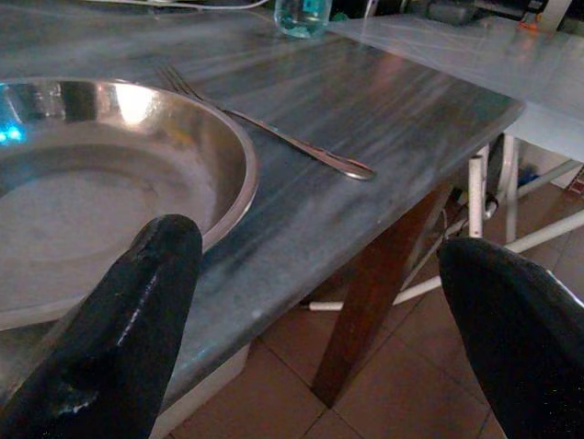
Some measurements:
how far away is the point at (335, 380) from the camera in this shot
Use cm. 74.4 centimetres
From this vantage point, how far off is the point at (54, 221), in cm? 15.4 centimetres
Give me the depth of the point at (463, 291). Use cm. 8.9 centimetres
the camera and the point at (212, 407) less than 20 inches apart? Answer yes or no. no
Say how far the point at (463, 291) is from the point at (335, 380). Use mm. 724 millimetres
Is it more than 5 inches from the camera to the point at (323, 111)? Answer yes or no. yes
